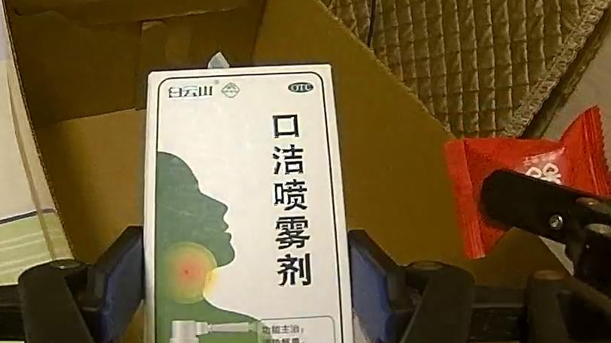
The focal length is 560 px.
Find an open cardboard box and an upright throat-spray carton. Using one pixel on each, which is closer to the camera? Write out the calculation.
Open cardboard box: at (393, 144), depth ~ 35.3 cm
Upright throat-spray carton: at (247, 227), depth ~ 14.6 cm
Comparison: 14.6 < 35.3
Closer: upright throat-spray carton
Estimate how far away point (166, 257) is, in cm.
14.3
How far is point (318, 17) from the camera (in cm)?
39.8
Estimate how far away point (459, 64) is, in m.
0.774
